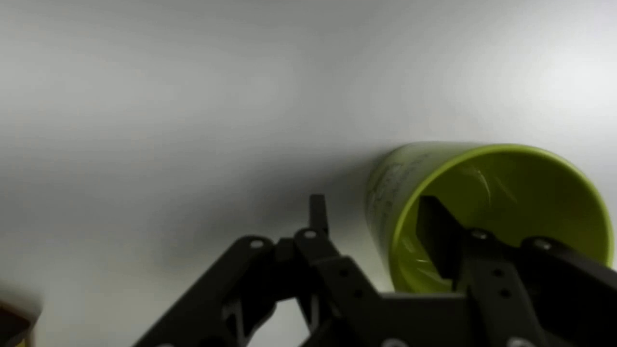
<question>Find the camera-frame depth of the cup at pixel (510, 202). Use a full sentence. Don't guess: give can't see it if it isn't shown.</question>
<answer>The cup at pixel (510, 202) is at a depth of 0.192 m.</answer>
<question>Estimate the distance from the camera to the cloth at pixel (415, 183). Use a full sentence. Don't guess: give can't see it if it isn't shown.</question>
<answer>can't see it</answer>
